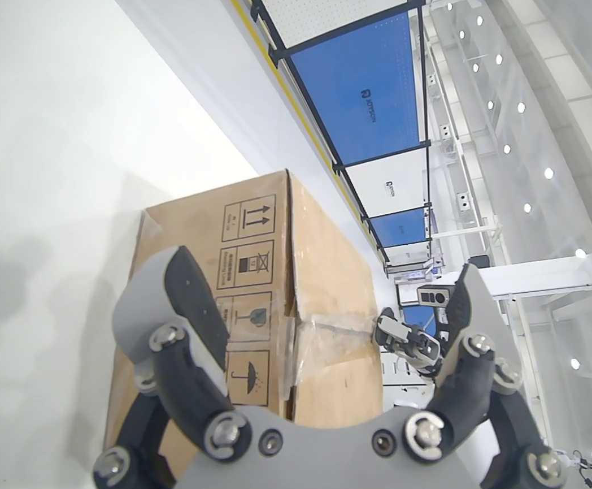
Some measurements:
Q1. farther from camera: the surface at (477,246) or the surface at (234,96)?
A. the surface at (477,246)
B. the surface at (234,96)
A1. A. the surface at (477,246)

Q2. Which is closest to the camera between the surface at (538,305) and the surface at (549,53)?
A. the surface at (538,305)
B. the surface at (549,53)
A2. B. the surface at (549,53)

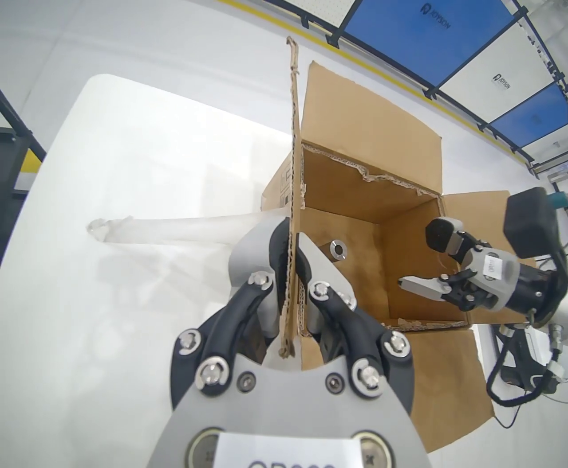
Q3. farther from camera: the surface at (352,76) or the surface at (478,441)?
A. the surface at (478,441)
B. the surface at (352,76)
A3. B. the surface at (352,76)

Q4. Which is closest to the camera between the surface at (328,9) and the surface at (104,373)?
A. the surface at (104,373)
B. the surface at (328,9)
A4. A. the surface at (104,373)

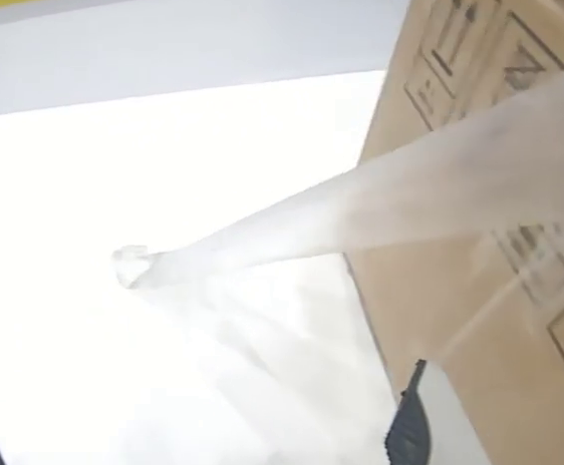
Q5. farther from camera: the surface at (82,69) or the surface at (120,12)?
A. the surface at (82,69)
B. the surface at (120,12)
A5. B. the surface at (120,12)

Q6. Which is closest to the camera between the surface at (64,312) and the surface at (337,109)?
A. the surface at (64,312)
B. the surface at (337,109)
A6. A. the surface at (64,312)

